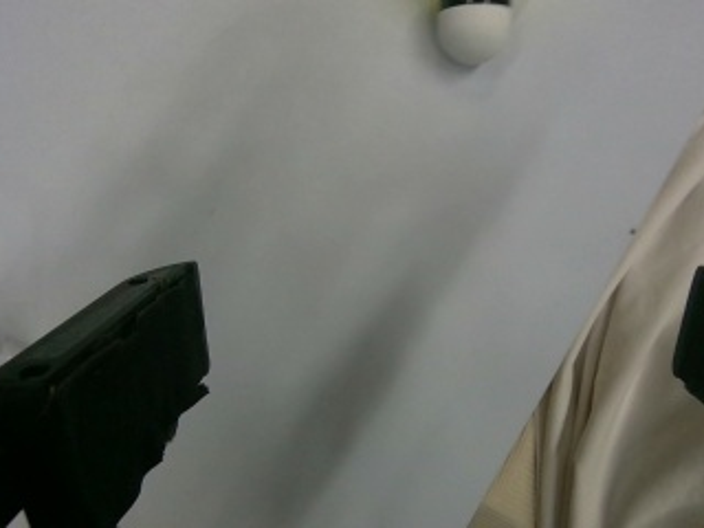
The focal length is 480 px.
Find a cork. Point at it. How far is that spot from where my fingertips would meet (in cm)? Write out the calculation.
Where the fingertips would meet: pixel (439, 291), depth ≈ 11.2 cm
Cork: pixel (471, 27), depth ≈ 16.8 cm
Ahead = object depth - fingertip depth = 16.8 - 11.2 = 5.6 cm
Right of the fingertips ≈ 1.7 cm
Down from the fingertips ≈ -9.0 cm
Distance = √(ahead² + right² + down²) = √(5.6² + 1.7² + (-9.0)²) = 10.7 cm
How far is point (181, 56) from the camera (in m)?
0.175
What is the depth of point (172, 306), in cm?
8.0
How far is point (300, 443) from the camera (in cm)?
17.9
